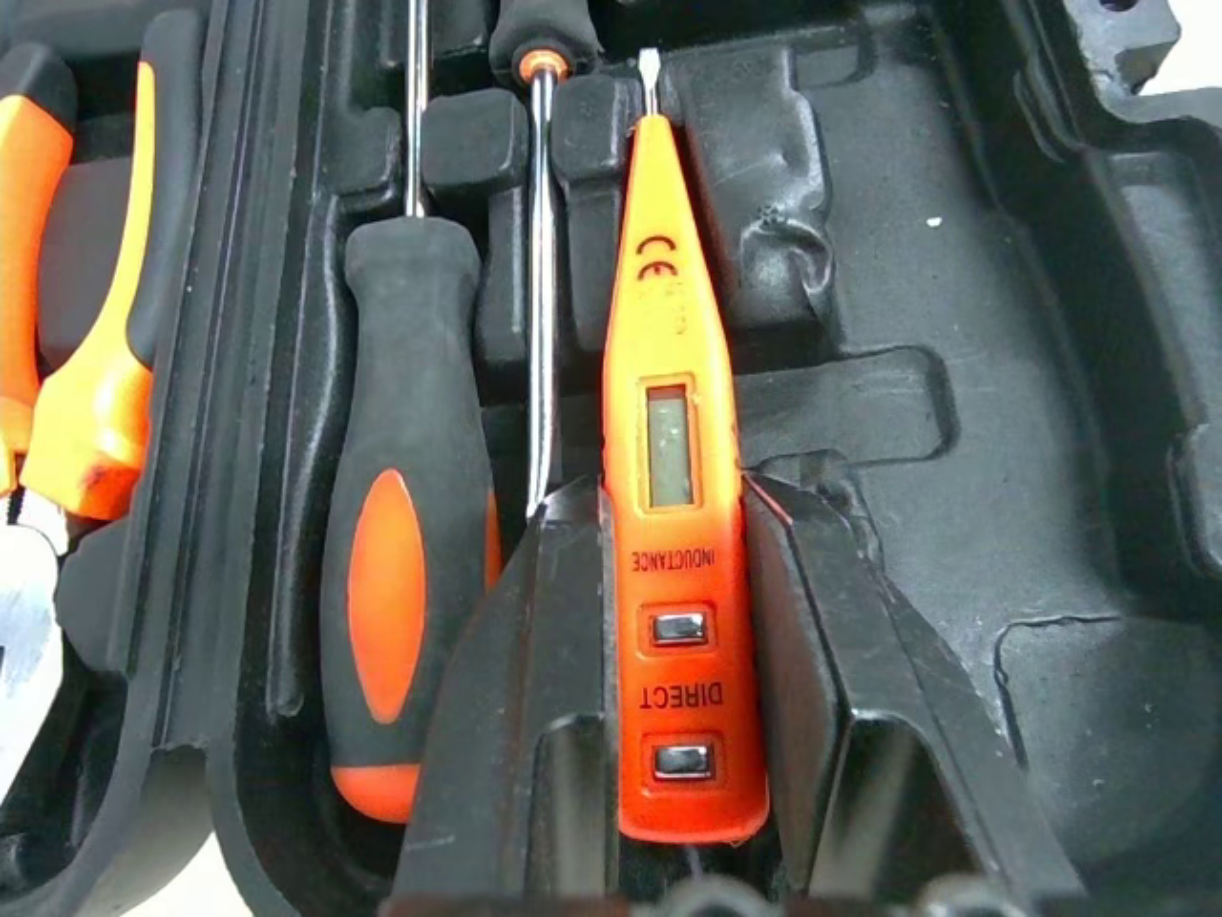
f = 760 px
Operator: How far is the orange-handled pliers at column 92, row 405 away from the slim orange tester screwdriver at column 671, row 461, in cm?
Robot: I get 9.3 centimetres.
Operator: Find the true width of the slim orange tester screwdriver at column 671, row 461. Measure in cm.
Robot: 1.6 centimetres
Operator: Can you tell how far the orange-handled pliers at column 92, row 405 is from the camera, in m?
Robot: 0.117 metres or so.
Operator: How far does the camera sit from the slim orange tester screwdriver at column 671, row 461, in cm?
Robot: 9.1 centimetres.
